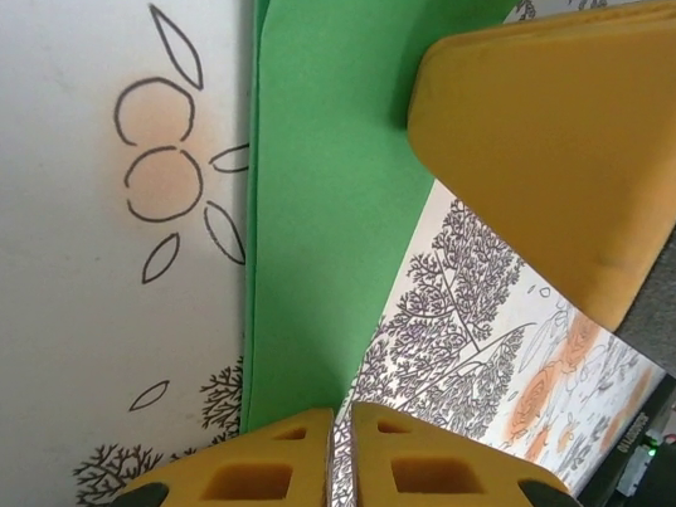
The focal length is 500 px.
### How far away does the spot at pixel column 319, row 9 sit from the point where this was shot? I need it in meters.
approximately 0.060 meters

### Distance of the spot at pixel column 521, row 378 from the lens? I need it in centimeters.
approximately 16.4 centimeters

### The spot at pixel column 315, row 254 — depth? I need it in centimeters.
approximately 7.5 centimeters

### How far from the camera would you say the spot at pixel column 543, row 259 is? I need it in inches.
approximately 2.4 inches

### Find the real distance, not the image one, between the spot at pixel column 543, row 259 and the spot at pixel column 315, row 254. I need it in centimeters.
approximately 3.2 centimeters

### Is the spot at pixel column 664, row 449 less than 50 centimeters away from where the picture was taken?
yes

